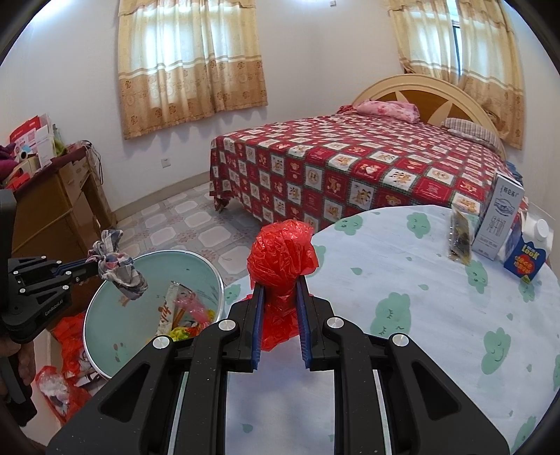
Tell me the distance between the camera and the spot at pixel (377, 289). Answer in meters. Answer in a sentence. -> Looking through the camera, the spot at pixel (377, 289) is about 0.213 m away.
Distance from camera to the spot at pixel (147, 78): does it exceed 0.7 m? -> Yes
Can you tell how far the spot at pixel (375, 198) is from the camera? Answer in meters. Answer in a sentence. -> Along the camera's viewing axis, the spot at pixel (375, 198) is 0.550 m out.
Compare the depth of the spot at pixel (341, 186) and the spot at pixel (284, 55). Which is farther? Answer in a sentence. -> Comparing how far the spot at pixel (341, 186) and the spot at pixel (284, 55) are from the camera, the farther is the spot at pixel (284, 55).
